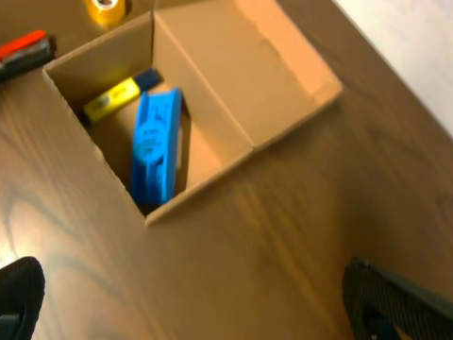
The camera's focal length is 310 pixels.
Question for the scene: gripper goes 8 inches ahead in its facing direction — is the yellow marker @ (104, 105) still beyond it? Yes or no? yes
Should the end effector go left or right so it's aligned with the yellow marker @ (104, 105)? left
